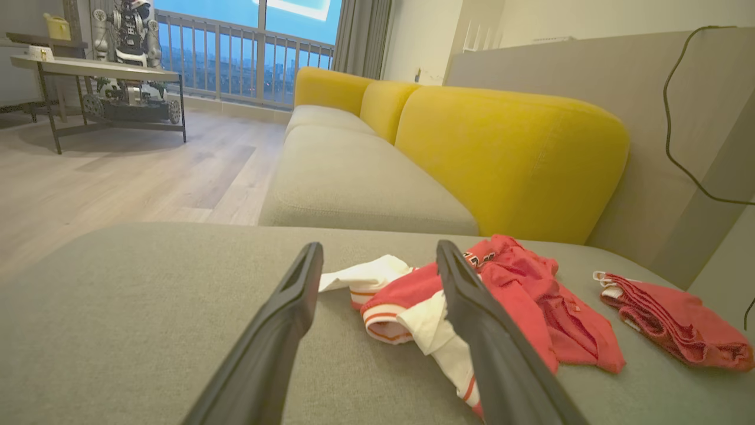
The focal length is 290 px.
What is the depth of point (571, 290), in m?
0.434
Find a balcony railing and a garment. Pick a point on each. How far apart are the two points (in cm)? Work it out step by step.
Balcony railing: at (232, 71), depth ≈ 338.5 cm
Garment: at (662, 310), depth ≈ 35.0 cm
Gap across the image ≈ 285.7 cm
Depth gap = 338.5 − 35.0 = 303.5 cm
Distance = √(gap across the image² + depth gap²) = √(285.7² + 303.5²) = 416.8 cm
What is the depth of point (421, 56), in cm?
222.1
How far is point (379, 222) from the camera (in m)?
0.692
